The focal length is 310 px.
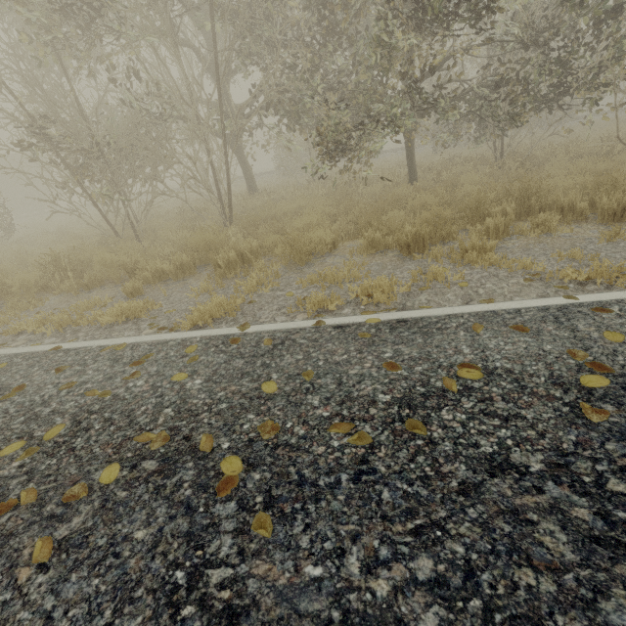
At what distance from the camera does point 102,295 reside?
225 inches

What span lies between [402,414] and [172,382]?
1.83 m

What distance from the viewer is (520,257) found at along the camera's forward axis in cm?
418

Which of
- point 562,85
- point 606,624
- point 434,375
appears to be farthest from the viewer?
point 562,85

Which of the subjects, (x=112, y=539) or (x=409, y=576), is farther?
(x=112, y=539)

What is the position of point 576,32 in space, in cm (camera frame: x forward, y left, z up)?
(634, -534, 568)

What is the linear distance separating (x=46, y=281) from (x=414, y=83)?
8849mm

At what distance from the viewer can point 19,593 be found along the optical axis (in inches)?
51.7

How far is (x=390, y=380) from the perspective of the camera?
2.17m

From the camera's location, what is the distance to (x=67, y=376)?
2.97 m

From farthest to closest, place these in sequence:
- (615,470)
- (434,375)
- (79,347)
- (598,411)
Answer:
(79,347)
(434,375)
(598,411)
(615,470)

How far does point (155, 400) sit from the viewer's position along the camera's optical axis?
239 centimetres

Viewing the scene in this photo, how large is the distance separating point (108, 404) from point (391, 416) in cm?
215

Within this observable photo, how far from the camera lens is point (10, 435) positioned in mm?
2279

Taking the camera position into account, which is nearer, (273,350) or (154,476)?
(154,476)

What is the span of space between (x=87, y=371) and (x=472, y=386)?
3.33 m

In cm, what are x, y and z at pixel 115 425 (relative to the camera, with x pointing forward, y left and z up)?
(219, 138, -79)

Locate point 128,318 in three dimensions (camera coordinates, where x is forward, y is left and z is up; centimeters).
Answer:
(454, 267, -8)

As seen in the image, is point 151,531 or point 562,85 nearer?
point 151,531

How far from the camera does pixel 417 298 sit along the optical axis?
11.9 feet

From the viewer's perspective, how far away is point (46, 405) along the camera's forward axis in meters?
2.56

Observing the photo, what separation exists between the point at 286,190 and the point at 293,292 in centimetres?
996

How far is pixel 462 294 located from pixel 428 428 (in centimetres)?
218
